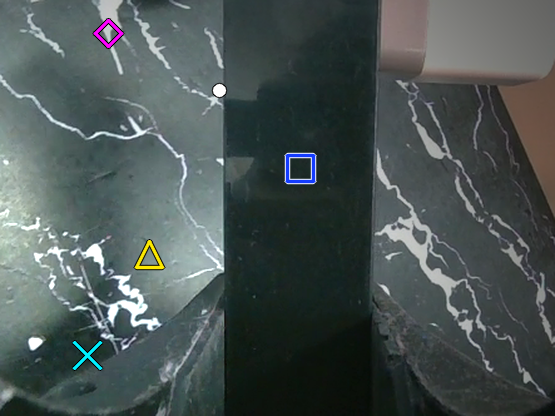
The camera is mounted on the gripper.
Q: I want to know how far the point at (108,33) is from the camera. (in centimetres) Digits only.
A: 21.7
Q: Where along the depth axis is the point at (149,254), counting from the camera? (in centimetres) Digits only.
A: 21.6
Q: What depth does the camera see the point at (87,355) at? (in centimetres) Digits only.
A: 20.0
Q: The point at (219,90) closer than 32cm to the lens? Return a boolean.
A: true
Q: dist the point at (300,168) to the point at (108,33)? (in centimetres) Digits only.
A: 14.4
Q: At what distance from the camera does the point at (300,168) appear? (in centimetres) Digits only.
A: 10.7
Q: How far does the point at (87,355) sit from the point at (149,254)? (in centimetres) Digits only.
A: 4.3
